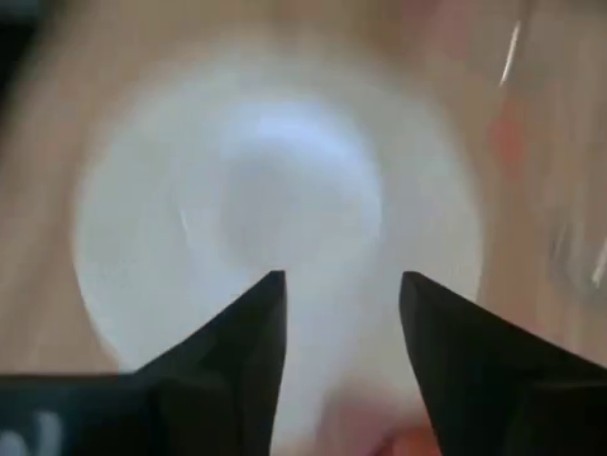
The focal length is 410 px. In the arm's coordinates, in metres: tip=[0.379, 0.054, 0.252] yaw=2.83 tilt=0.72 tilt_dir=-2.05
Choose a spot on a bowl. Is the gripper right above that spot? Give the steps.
Bowl: at (277, 204)
Going straight down, the gripper lands at: (269, 352)
Gap right in the image ≈ 0.003 m
Gap up in the image ≈ 0.137 m
Image right, in the arm's axes = (cos(yaw), sin(yaw)) = (cos(2.83), sin(2.83)) = (-0.952, 0.307)
Image up, in the arm's axes = (-sin(yaw), cos(yaw)) = (-0.307, -0.952)
Move = gap right × image right + gap up × image up = 0.003 × (-0.952, 0.307) + 0.137 × (-0.307, -0.952) = (-0.045, -0.130) m
New position = tip + move = (0.379, 0.054) + (-0.045, -0.130) = (0.334, -0.076) m
Distance to move = √((-0.045)² + (-0.130)²) = 0.138 m
Lined up (within 0.02 m)? 0.138 ≥ 0.02, so no
